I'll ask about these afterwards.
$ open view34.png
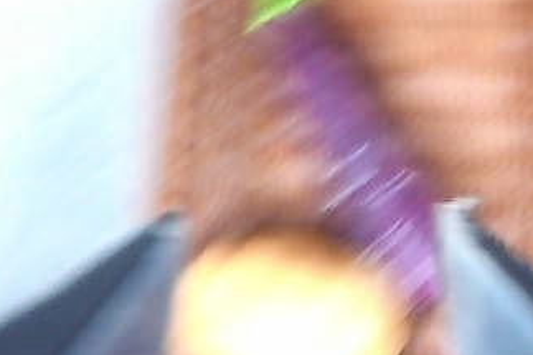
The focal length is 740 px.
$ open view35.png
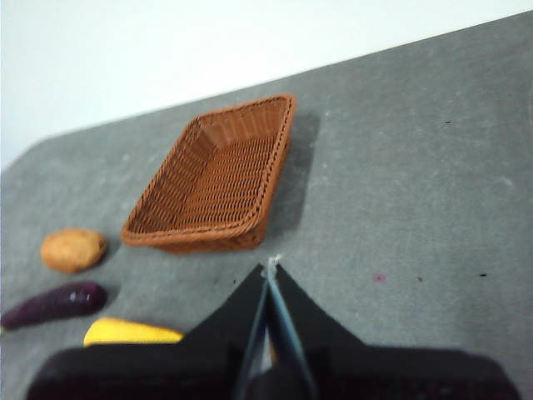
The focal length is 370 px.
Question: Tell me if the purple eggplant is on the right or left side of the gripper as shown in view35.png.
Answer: Left

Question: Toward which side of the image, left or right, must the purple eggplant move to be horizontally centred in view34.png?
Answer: Left

